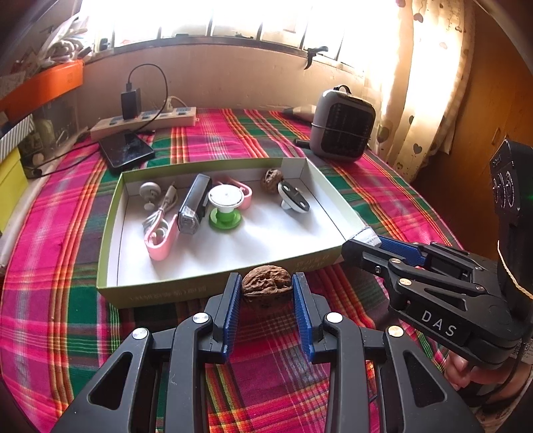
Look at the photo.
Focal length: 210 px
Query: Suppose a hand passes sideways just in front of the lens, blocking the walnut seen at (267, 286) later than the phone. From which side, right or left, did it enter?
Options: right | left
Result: left
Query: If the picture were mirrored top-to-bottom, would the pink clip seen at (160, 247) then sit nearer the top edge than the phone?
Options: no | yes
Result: yes
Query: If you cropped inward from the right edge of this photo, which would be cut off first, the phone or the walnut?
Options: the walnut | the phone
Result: the walnut
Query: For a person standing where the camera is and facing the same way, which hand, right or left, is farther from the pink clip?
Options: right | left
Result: right
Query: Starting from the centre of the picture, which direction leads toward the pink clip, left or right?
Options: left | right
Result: left
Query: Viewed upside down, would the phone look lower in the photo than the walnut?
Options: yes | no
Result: yes
